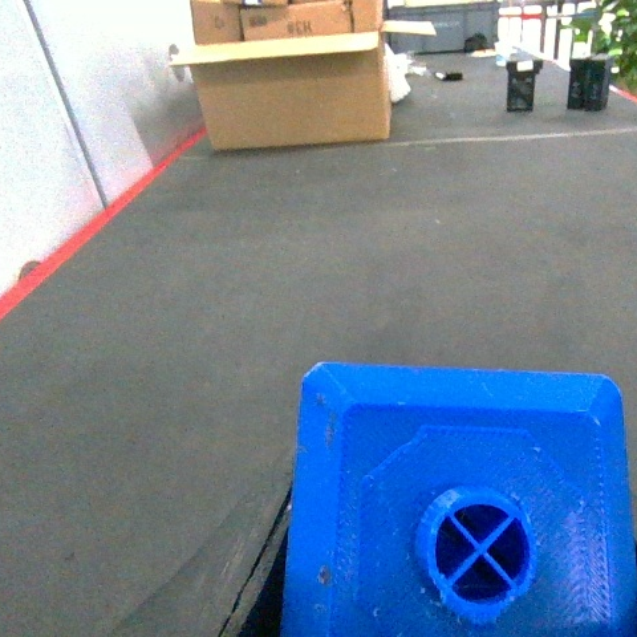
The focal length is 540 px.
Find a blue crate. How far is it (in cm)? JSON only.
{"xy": [461, 504], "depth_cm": 6.6}
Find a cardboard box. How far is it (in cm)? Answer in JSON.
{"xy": [216, 20], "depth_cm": 123.5}
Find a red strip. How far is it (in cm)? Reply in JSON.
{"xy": [9, 304], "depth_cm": 74.4}
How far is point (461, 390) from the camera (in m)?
0.071
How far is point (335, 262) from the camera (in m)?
0.791
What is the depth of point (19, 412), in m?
0.546
